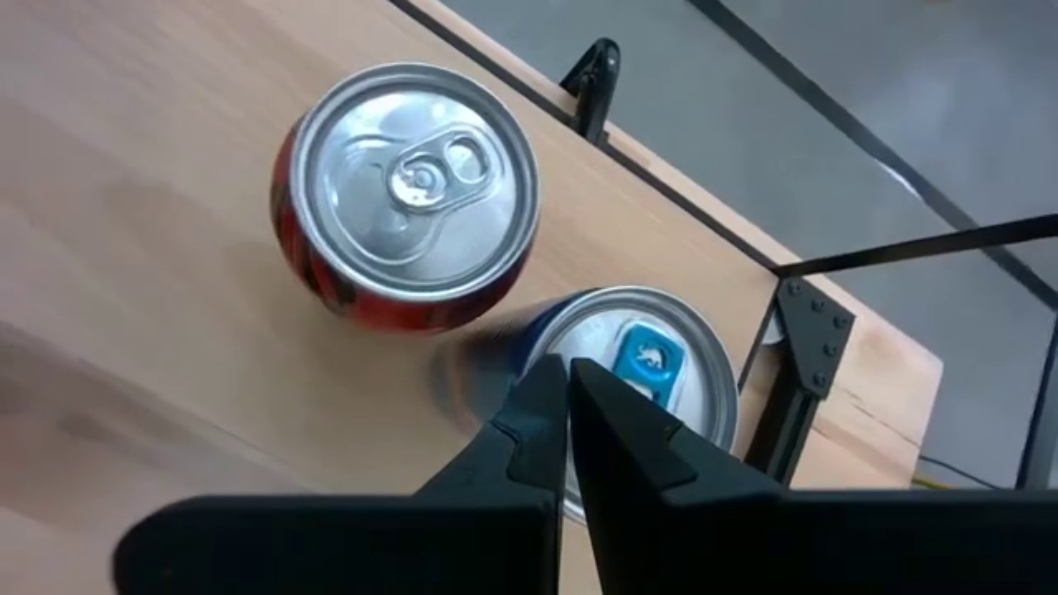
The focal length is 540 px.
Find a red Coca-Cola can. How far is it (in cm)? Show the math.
Pixel: (405, 184)
Edge pixels: (315, 293), (503, 105)
Size in the image = √((503 − 315)² + (293 − 105)²) = 266 px
Real size ≈ 6.1 cm
Depth = focal length × real size ÷ size in the image = 540 × 6.1 ÷ 266 = 12.4 cm
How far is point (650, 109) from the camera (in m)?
1.31
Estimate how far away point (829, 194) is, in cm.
146.5
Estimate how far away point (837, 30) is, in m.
1.56
